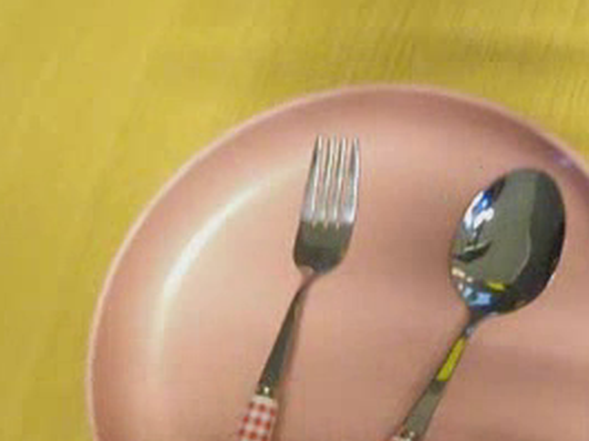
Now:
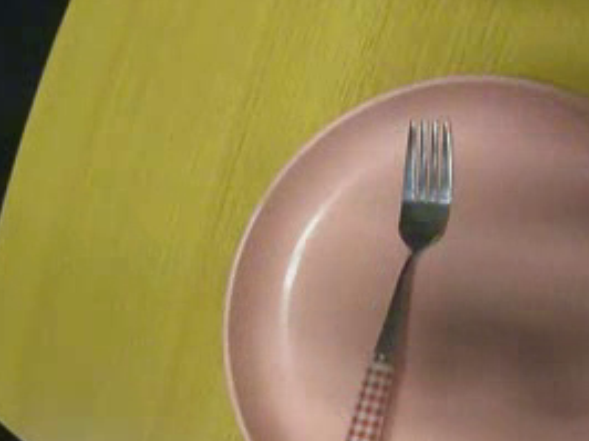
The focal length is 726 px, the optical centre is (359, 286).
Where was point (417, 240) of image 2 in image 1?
[313, 265]
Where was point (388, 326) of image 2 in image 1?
[273, 363]
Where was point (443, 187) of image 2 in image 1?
[347, 202]
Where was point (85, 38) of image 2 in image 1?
out of view
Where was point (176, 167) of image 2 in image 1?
[43, 194]
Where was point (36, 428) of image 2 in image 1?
out of view
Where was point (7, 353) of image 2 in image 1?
out of view
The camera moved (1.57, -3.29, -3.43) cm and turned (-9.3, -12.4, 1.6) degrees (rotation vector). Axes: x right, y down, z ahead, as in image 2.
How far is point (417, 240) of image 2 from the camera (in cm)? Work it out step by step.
Same point in image 1: (313, 265)
Lens distortion: too large to triangulate
Depth ≈ 31.5 cm
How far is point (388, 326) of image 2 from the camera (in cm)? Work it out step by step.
Same point in image 1: (273, 363)
Lens distortion: too large to triangulate
Depth ≈ 31.3 cm
